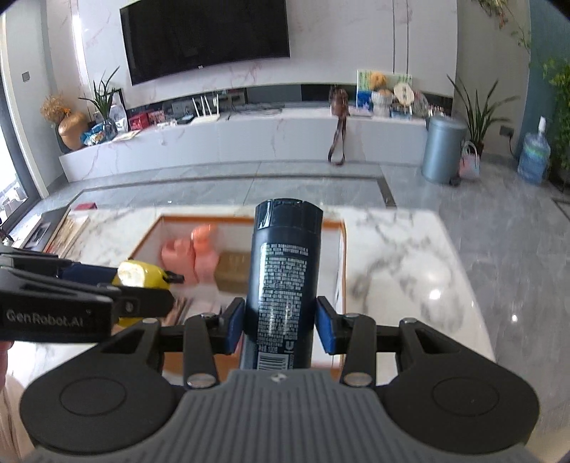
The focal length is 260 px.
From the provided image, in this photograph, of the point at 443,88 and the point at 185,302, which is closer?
the point at 185,302

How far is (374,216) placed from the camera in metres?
0.551

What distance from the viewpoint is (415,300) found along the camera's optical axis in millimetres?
382

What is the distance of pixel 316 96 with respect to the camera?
1.667 m

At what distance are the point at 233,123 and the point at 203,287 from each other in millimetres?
1423

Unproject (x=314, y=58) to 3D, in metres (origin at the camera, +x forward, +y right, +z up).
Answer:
(1.445, 0.222, 1.183)

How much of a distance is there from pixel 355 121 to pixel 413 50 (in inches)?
28.30

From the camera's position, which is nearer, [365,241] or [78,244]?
[365,241]

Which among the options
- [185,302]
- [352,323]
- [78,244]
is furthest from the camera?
[78,244]

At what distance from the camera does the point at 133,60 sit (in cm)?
139.7

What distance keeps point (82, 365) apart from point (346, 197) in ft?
4.514

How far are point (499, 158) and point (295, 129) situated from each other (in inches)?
69.93

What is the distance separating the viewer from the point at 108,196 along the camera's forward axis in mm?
1641

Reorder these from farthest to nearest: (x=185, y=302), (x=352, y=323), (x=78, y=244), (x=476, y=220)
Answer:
1. (x=476, y=220)
2. (x=78, y=244)
3. (x=185, y=302)
4. (x=352, y=323)

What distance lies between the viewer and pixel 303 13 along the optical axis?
1.232 metres

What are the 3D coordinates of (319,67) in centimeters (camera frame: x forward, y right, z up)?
(148.3, 25.6, 113.9)

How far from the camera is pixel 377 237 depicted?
0.500m

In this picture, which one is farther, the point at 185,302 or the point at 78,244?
the point at 78,244

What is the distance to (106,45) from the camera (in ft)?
4.391

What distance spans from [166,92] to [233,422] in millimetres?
2176

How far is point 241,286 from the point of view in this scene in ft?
1.313

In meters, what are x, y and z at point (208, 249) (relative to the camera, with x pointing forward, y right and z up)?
(0.401, -0.110, -0.014)

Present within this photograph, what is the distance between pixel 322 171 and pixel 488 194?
1.118 meters
